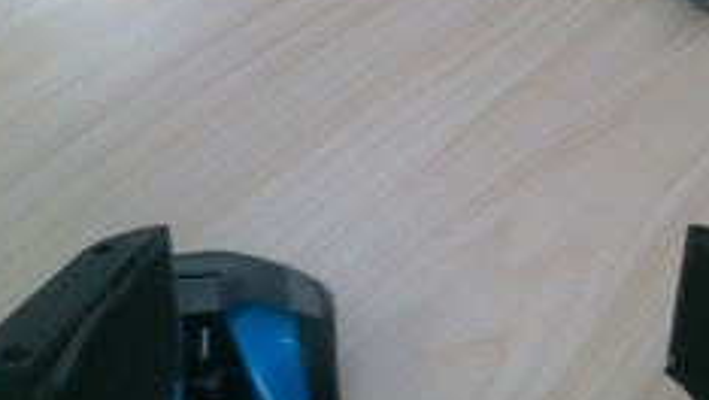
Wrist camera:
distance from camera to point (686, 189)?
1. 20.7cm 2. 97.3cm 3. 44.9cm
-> 1
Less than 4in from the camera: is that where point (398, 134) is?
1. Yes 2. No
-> 2
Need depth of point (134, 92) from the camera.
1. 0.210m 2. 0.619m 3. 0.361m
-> 1
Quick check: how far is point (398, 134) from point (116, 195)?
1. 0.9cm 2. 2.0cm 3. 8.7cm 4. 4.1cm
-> 3
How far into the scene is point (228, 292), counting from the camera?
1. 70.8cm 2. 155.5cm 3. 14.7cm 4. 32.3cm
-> 3
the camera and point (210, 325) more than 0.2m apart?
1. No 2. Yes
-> 1
